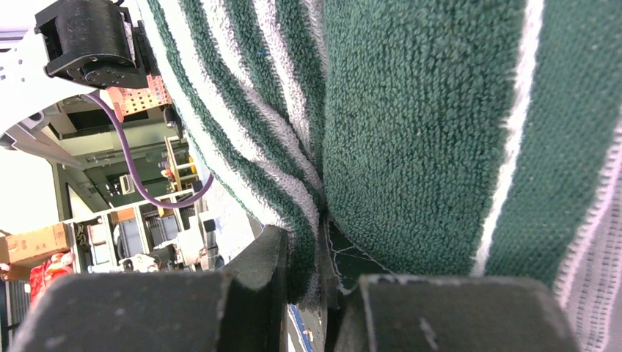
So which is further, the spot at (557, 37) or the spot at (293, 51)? the spot at (293, 51)
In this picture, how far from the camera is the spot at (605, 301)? ~71 mm
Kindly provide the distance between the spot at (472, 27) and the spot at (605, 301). ~68 mm
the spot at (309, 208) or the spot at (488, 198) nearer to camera the spot at (488, 198)
